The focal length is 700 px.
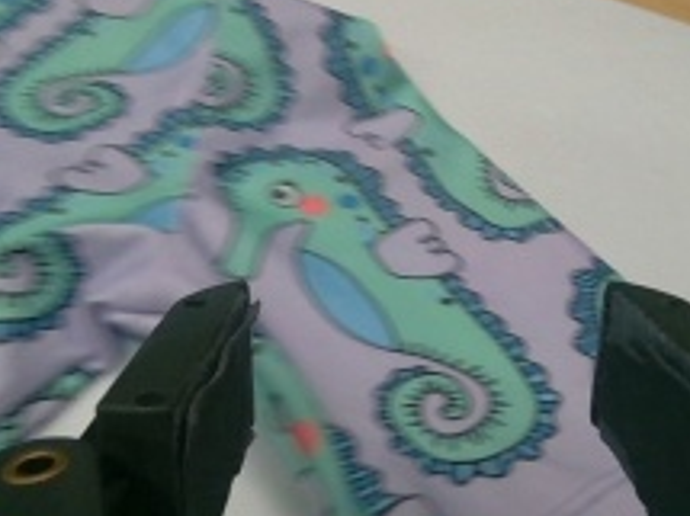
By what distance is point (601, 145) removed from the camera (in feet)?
0.79

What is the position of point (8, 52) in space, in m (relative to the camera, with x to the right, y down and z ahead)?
(-0.108, -0.066, 0.229)

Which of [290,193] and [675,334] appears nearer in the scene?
[675,334]

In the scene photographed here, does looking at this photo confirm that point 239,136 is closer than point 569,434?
No

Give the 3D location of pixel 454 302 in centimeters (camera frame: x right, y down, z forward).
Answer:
(2.8, 1.2, 18.0)

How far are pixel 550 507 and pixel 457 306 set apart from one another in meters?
0.06

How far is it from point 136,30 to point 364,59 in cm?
7.6

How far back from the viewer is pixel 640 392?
85 mm

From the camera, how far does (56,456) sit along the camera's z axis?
0.07 metres

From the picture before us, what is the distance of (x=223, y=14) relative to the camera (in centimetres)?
23.7

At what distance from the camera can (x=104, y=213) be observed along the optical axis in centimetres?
18.1

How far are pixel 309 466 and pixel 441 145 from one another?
114 millimetres

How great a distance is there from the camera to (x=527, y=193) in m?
0.21

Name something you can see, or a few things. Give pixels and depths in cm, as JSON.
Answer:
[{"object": "sleeve", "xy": [444, 386], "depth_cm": 16.1}]

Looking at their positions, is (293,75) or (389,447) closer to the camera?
(389,447)

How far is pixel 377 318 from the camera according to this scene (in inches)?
6.88

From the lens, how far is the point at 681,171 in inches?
9.20

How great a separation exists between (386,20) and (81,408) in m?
0.20
